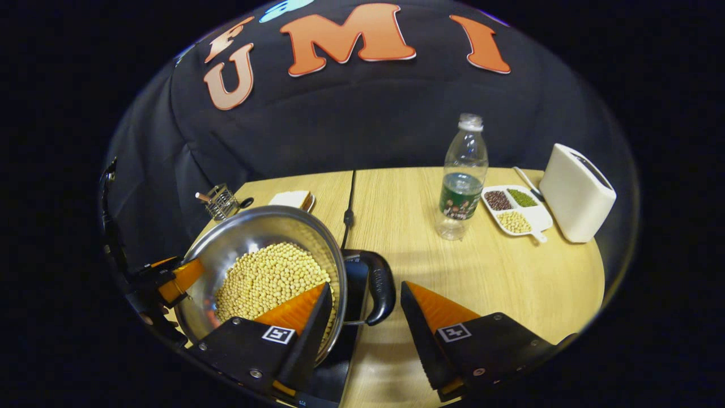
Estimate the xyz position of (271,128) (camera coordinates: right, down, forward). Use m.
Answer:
(-0.323, -0.319, 0.518)

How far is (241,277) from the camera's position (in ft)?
0.719

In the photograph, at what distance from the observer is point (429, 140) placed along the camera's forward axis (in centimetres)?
48.9

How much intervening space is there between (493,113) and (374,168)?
0.459 meters

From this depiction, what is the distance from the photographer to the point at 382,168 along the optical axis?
0.604m

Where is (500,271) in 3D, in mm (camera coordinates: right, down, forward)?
(230, 119, 223)

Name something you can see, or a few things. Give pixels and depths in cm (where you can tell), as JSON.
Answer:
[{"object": "black cable", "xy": [350, 198]}, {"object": "beans", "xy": [266, 277], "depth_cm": 21.5}, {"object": "water bottle", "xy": [461, 181]}, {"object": "pot", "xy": [255, 232], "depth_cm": 25.5}, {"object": "white toaster", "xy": [574, 192]}, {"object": "cooktop", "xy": [331, 377]}]

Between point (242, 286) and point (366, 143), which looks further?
point (366, 143)

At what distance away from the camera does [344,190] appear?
51.1cm

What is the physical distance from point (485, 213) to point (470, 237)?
0.301 ft

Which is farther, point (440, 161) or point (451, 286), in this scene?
point (440, 161)

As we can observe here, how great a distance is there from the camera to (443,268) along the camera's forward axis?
0.258 meters

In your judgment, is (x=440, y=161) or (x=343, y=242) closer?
(x=343, y=242)

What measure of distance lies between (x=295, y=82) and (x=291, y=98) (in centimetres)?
6.5

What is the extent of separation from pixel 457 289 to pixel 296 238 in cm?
25.6

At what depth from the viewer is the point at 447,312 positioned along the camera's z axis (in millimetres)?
86

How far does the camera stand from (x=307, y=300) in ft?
0.370

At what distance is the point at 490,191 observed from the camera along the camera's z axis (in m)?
0.381
